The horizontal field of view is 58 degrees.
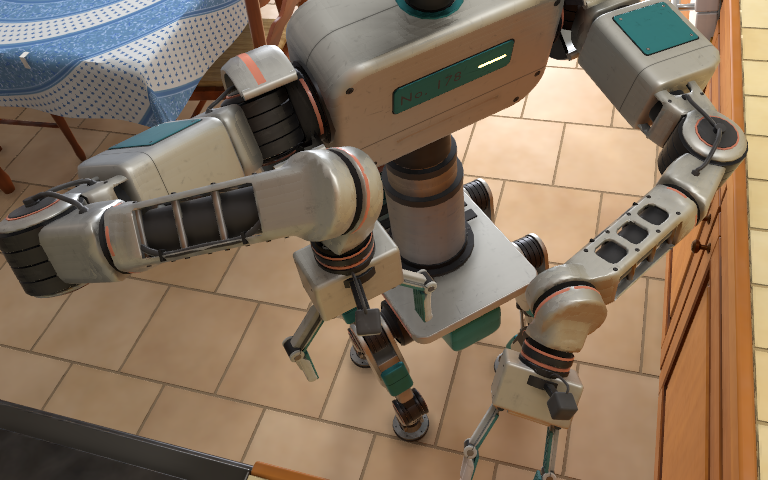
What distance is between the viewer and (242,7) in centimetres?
216.5

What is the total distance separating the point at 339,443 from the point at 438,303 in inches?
24.94

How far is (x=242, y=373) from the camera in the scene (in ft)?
6.645

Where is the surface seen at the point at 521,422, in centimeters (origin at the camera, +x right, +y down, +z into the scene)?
(36.4, 48.3, 182.4)

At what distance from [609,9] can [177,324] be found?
161.1 cm

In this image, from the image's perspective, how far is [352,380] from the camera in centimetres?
196.7

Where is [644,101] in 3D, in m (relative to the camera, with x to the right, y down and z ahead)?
(0.383, -0.203, 1.014)

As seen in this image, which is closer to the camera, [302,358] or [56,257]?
[56,257]

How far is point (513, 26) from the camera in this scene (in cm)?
102.0

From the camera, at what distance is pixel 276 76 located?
93.7 centimetres

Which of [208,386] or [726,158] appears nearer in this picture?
[726,158]

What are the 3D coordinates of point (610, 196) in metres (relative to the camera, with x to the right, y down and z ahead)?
(0.756, -0.145, 2.302)

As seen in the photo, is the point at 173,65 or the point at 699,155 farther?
the point at 173,65

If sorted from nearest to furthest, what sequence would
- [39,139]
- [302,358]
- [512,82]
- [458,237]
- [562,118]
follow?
[302,358] < [512,82] < [458,237] < [562,118] < [39,139]

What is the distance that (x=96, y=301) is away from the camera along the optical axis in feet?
7.454

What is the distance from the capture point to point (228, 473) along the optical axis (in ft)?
2.895

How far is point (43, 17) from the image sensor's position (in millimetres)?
1996

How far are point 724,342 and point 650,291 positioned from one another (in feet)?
3.288

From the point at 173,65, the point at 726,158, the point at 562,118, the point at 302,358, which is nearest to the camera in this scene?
the point at 302,358

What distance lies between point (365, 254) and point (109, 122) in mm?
2549

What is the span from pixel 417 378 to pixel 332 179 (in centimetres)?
142.7

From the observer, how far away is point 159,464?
2.959 feet

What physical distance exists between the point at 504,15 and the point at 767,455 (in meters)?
0.662
